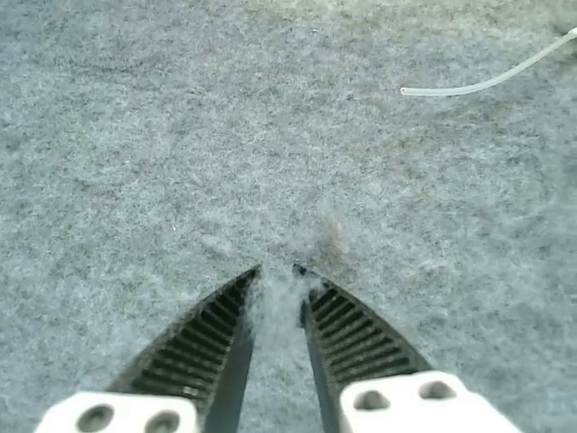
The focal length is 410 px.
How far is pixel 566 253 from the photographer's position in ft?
0.533

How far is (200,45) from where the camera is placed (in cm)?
20.5

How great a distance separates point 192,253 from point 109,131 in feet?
0.242

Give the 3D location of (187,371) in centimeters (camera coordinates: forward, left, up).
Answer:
(8.8, 2.2, -3.3)

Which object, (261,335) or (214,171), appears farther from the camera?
(214,171)

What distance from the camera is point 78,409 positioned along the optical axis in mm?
71

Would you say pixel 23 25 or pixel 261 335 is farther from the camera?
pixel 23 25

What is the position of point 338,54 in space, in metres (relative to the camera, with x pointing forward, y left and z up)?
(0.200, -0.024, 0.080)

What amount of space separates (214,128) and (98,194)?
0.192 ft

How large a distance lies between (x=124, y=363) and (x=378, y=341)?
104 mm

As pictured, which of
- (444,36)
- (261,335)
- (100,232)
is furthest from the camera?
(444,36)

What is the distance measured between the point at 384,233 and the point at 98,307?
0.389ft

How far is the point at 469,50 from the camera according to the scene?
0.198 metres

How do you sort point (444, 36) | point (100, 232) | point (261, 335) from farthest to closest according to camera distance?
point (444, 36)
point (100, 232)
point (261, 335)

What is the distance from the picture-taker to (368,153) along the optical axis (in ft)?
0.593

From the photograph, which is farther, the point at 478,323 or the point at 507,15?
the point at 507,15

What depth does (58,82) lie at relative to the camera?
0.200 metres

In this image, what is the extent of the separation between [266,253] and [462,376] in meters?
0.086

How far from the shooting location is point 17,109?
0.196 metres

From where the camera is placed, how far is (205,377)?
0.086 metres

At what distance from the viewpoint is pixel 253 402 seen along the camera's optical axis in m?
0.147

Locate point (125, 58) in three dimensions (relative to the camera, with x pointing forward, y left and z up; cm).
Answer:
(20.4, 8.2, 7.9)
